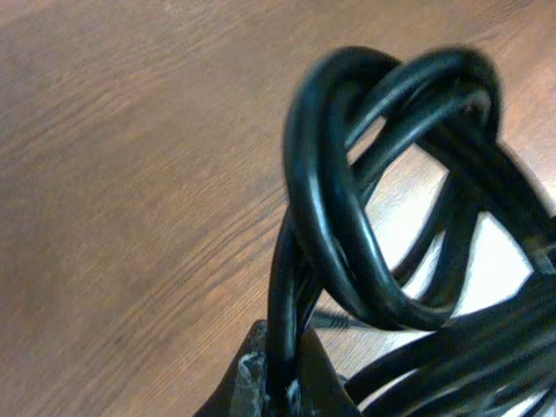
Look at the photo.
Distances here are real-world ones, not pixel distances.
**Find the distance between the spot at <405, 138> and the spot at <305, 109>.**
2.6 cm

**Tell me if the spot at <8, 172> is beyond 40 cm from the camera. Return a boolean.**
false

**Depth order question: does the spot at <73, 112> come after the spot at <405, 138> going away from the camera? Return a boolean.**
true

